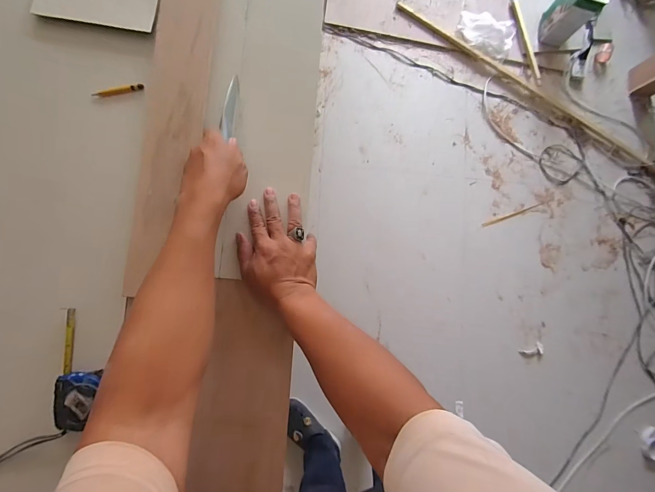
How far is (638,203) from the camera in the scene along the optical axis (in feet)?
4.72

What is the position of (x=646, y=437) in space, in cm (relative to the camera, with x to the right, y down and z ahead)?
(125.5, 75.6, 134.5)

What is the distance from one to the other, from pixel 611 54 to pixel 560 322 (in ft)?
3.98

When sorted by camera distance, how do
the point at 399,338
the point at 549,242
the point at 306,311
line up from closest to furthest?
1. the point at 306,311
2. the point at 399,338
3. the point at 549,242

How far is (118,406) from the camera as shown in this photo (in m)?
0.26

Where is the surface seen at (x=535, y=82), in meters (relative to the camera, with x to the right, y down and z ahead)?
(0.886, -0.694, 1.453)

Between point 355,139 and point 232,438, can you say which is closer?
point 232,438

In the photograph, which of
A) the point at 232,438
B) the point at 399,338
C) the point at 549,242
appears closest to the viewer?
the point at 232,438

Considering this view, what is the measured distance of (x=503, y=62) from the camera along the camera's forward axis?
146.7 centimetres

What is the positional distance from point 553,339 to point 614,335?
0.883 feet

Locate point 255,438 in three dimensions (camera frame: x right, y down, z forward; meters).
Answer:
(-0.102, 0.270, 0.464)

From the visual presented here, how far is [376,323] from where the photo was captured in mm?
1261

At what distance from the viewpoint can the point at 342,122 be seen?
1.35m

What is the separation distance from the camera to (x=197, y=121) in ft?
1.60

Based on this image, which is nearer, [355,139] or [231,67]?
[231,67]

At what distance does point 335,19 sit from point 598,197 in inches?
51.96

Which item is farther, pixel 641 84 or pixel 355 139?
pixel 641 84

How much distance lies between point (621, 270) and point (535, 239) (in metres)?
0.38

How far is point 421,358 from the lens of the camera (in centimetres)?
127.7

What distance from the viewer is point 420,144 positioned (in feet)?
4.54

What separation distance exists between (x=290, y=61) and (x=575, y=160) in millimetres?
1423

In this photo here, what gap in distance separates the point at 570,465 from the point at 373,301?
976 mm

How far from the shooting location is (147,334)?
0.29m
